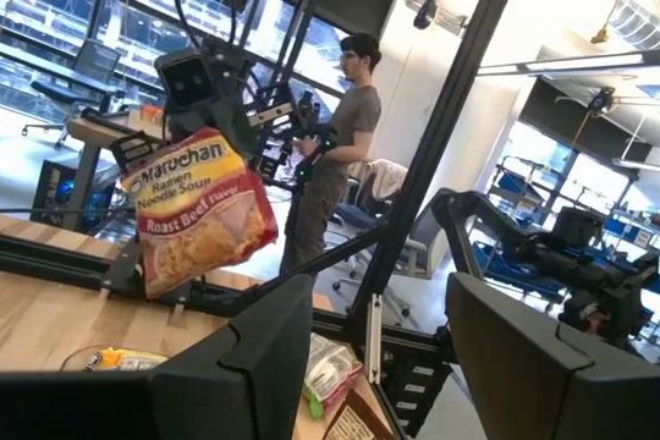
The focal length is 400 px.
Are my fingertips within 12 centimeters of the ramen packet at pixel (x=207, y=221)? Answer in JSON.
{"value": false}
